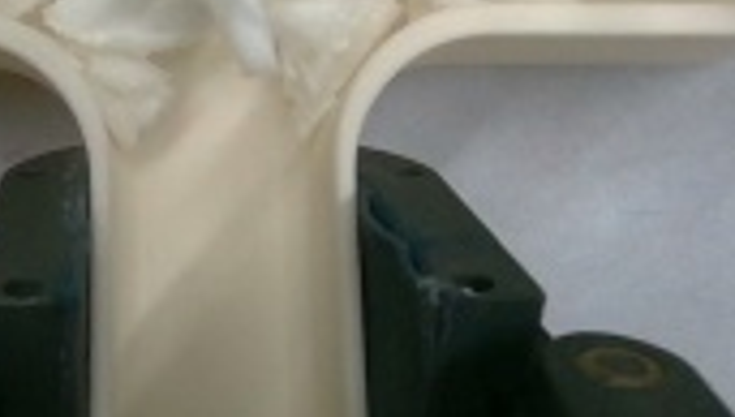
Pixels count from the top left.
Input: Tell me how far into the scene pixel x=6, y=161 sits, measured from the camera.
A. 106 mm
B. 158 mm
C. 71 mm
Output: A.
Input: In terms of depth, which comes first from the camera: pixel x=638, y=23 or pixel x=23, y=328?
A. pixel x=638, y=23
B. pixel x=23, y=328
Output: B.
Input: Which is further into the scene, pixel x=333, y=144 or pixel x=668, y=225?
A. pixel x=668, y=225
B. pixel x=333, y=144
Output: A.
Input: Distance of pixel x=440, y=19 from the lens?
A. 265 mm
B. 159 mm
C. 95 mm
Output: C.
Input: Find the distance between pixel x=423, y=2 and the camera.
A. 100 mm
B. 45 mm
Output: A.
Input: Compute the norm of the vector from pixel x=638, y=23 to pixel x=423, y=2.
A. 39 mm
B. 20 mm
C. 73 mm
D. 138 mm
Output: B.
